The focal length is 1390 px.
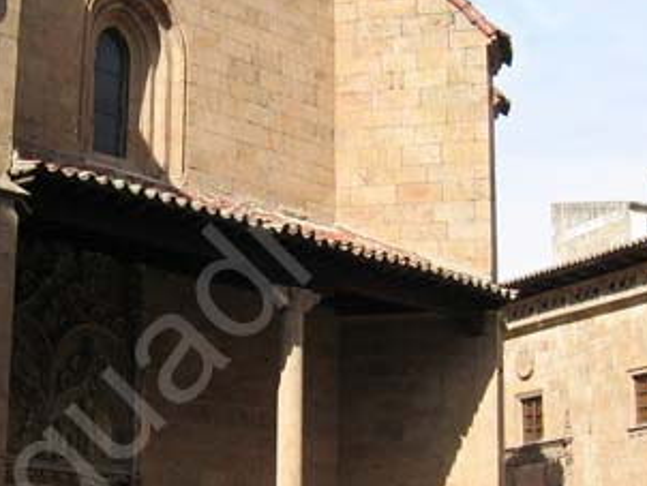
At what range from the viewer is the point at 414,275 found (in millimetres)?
15162

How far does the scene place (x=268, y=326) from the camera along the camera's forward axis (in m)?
15.8

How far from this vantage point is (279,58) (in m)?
17.0

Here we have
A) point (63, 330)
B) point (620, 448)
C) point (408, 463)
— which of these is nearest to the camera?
point (63, 330)

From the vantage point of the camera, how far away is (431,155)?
56.4 ft

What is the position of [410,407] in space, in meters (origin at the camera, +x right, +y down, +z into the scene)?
(1.04, 1.97, 16.58)

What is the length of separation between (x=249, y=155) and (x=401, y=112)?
2234 millimetres

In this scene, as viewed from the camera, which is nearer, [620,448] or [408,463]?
[408,463]

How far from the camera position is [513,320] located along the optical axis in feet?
108

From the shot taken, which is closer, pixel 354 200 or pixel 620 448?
pixel 354 200

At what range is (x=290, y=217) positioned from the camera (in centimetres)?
1651

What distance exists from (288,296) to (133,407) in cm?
196

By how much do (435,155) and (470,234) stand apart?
3.63 ft

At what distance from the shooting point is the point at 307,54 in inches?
684

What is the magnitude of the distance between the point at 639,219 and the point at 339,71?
20.1 m

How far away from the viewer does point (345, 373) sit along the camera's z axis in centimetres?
1699

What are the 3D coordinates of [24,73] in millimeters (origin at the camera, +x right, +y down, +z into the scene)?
(-2992, -1695, 13880)

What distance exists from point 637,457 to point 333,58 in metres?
14.8

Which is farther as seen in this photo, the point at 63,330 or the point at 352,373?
the point at 352,373

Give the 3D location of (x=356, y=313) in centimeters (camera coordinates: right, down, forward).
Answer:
(40, 86, 1697)

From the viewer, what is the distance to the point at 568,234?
37755 mm

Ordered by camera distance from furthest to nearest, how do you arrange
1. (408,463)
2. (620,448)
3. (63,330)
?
(620,448)
(408,463)
(63,330)

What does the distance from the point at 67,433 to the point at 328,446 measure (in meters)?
4.18
